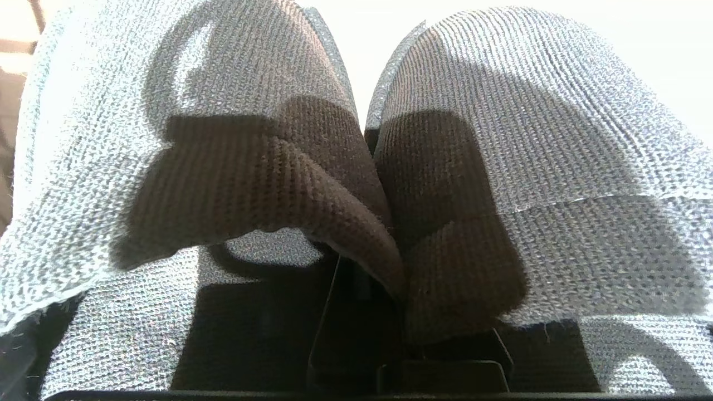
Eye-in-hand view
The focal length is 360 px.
### What's the camera's distance to point (396, 26) in centimetres? A rough figure will do.
39 centimetres.

### Please tell me the depth of point (347, 21) as seen from the camera. [centimetres] A rough figure will do.
40 centimetres.

### From the camera's point of view, is point (351, 29) more than 60 centimetres away?
No.

### How distant is point (396, 26) from point (351, 29) in centimetres? A rough figure will do.
5 centimetres.

